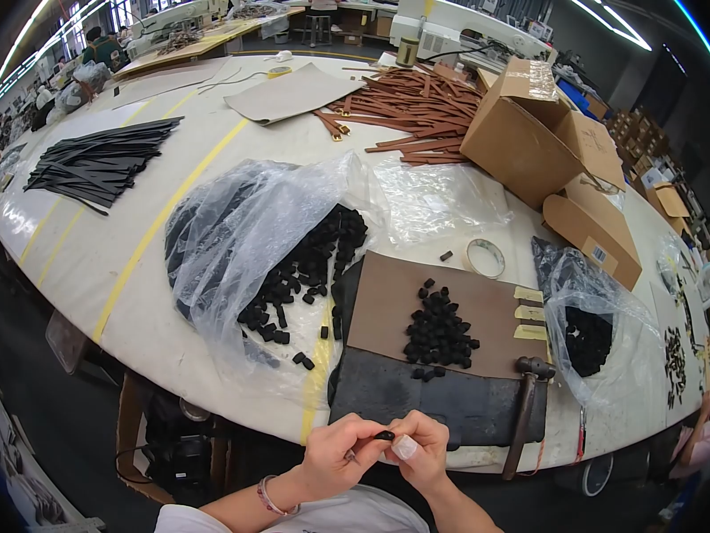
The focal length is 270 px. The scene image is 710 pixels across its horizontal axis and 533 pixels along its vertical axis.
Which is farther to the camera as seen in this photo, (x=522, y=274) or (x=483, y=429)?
(x=522, y=274)

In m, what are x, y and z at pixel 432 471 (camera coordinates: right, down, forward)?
(0.071, 0.185, 0.189)

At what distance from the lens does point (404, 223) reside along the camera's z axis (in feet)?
1.535

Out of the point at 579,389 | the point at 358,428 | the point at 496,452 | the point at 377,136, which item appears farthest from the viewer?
the point at 377,136

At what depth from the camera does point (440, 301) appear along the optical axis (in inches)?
15.33

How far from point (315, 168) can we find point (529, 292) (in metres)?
0.420

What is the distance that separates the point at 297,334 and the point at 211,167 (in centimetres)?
41.8

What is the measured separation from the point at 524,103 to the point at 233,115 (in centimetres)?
82.1

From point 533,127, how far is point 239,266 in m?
0.599

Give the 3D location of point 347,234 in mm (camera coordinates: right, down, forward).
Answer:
(-12, -51, 442)

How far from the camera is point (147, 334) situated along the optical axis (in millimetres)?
324

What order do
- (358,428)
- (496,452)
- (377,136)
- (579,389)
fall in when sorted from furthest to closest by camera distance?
(377,136)
(579,389)
(496,452)
(358,428)

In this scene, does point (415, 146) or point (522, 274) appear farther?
point (415, 146)

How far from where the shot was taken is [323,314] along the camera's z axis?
38.2 centimetres

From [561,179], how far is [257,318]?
68.5 centimetres

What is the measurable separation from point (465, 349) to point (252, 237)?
0.317 m

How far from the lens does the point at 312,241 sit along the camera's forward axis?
1.361 ft

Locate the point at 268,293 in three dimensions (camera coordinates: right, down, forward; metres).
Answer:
(-0.125, 0.039, 0.381)

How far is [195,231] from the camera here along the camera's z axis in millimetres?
365

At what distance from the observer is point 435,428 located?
21.9 cm

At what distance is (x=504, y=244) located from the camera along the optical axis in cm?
48.0

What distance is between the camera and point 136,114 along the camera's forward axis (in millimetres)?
615

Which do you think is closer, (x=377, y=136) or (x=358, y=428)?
(x=358, y=428)
